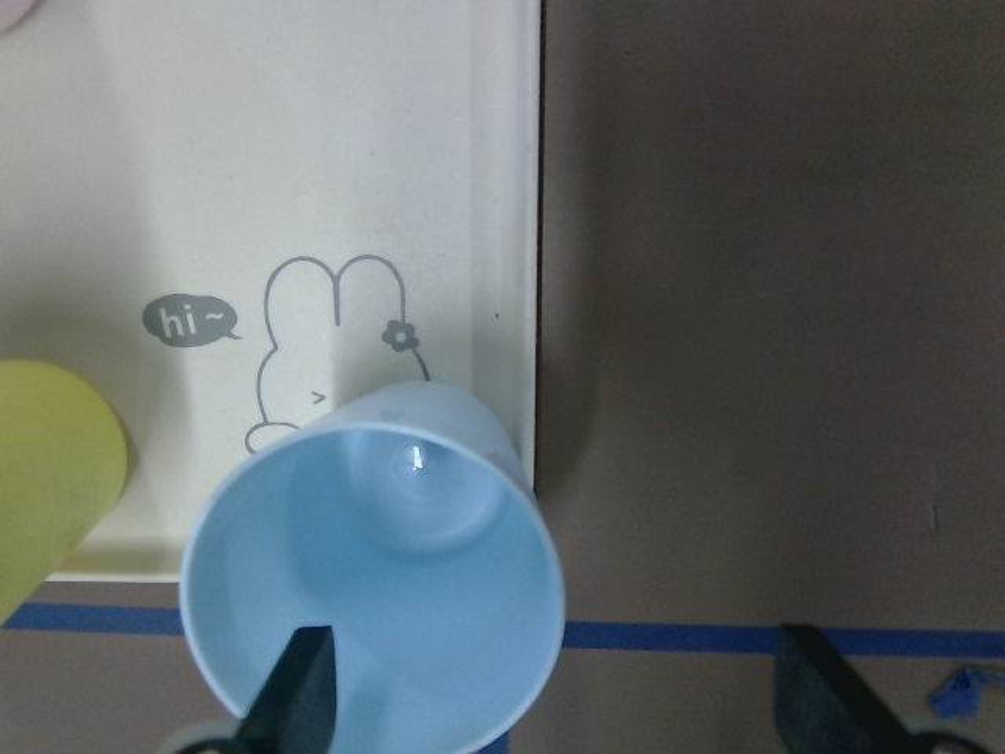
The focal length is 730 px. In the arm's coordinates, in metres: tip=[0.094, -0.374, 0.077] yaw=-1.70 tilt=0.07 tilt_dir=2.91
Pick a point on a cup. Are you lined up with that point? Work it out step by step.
Cup: pixel (385, 525)
Where the gripper would land: (548, 520)
Offset right in the picture ≈ -0.051 m
Offset up in the picture ≈ 0.001 m
Picture right, in the arm's axes = (cos(yaw), sin(yaw)) = (cos(-1.70), sin(-1.70)) = (-0.129, -0.992)
Picture up, in the arm's axes = (-sin(yaw), cos(yaw)) = (0.992, -0.129)
Move = offset right * picture right + offset up * picture up = -0.051 * (-0.129, -0.992) + 0.001 * (0.992, -0.129) = (0.008, 0.050) m
Goal = tip + move = (0.094, -0.374) + (0.008, 0.050) = (0.102, -0.324) m
Distance to move = sqrt(0.008^2 + 0.050^2) = 0.051 m
Lined up (within 0.02 m)? 0.051 >= 0.02, so no
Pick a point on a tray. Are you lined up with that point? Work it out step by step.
Tray: pixel (270, 203)
Where the gripper would land: (548, 520)
Offset right in the picture ≈ -0.079 m
Offset up in the picture ≈ 0.100 m
Picture right, in the arm's axes = (cos(yaw), sin(yaw)) = (cos(-1.70), sin(-1.70)) = (-0.129, -0.992)
Picture up, in the arm's axes = (-sin(yaw), cos(yaw)) = (0.992, -0.129)
Move = offset right * picture right + offset up * picture up = -0.079 * (-0.129, -0.992) + 0.100 * (0.992, -0.129) = (0.109, 0.065) m
Goal = tip + move = (0.094, -0.374) + (0.109, 0.065) = (0.203, -0.309) m
Distance to move = sqrt(0.109^2 + 0.065^2) = 0.127 m
Lined up (within 0.02 m)? 0.127 >= 0.02, so no
